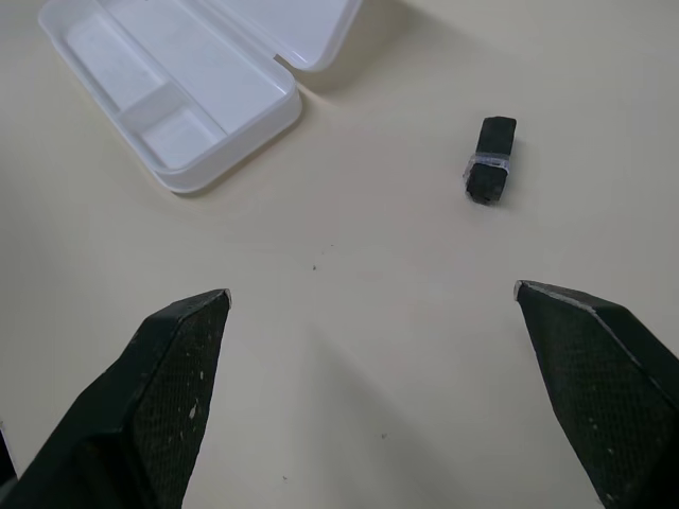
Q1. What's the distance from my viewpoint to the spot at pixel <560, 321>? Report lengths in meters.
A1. 0.082 m

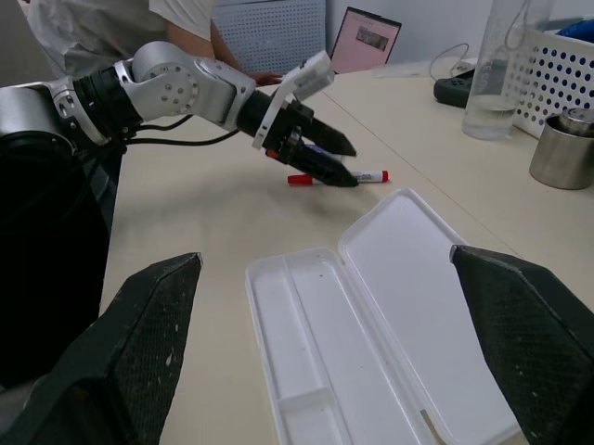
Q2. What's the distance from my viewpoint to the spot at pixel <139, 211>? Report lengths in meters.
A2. 0.429 m

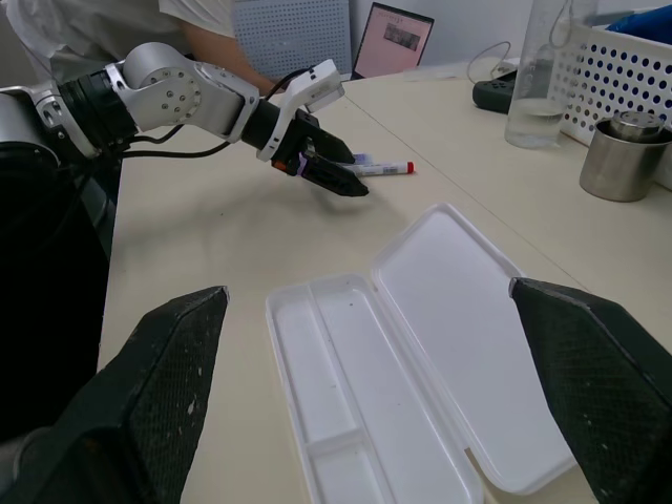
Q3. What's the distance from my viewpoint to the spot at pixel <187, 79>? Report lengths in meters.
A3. 0.350 m

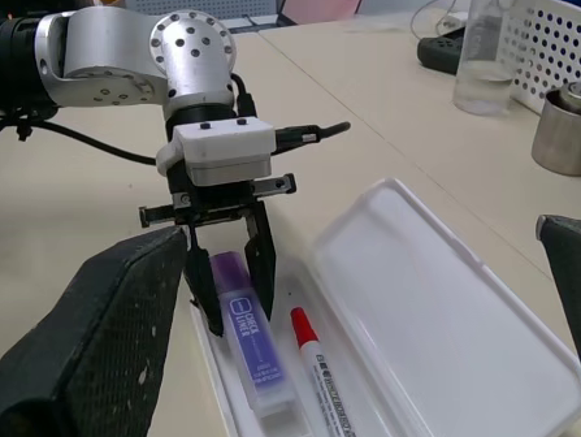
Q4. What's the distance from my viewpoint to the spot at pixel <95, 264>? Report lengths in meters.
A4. 0.078 m

